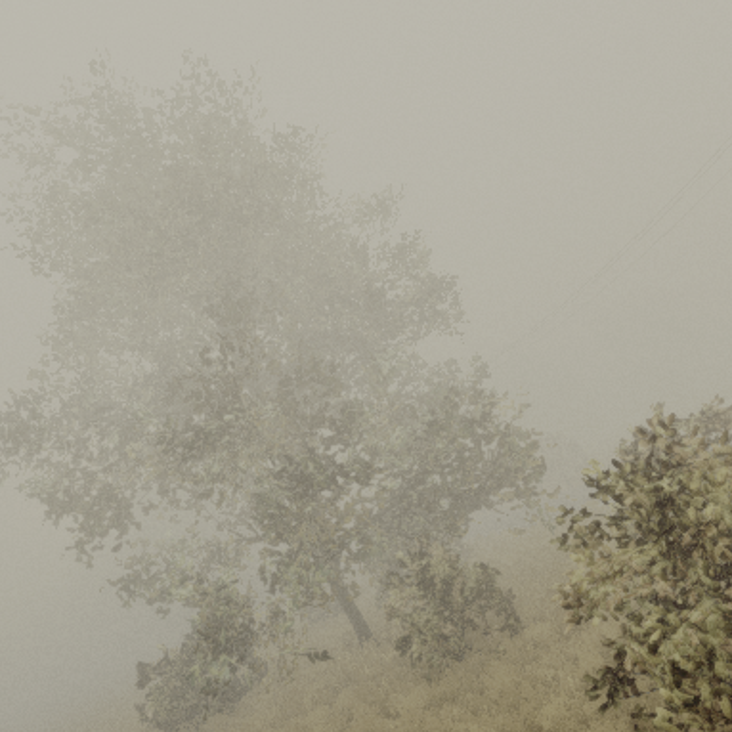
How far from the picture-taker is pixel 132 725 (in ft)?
74.5

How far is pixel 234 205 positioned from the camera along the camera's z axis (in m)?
18.6

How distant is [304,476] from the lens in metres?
13.6

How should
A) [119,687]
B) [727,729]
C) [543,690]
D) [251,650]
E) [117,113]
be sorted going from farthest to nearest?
[119,687]
[251,650]
[117,113]
[543,690]
[727,729]

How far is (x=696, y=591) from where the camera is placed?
6.24m

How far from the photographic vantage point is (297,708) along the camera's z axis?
594 inches

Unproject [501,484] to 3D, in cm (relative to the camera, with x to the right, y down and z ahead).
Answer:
(359, 330, 1800)

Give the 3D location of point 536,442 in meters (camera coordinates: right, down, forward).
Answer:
(4.20, 1.97, 16.82)

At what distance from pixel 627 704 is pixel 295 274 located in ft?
52.0

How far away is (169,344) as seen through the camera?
20267mm

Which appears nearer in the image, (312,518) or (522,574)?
(312,518)

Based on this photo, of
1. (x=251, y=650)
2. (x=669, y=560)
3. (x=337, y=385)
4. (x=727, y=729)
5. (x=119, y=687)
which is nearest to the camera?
(x=727, y=729)

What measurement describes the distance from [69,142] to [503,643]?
16.5 metres

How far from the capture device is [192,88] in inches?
677

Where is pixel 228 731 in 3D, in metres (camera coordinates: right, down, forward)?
(-3.72, 9.55, 15.66)

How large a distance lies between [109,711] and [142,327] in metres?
21.7

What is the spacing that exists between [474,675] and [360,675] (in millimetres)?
3957

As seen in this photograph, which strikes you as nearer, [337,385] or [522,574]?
[337,385]

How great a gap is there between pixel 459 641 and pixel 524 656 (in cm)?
288

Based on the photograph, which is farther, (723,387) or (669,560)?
(723,387)

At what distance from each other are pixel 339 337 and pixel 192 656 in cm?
1159

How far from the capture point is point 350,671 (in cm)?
1645

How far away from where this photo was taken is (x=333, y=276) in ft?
69.3
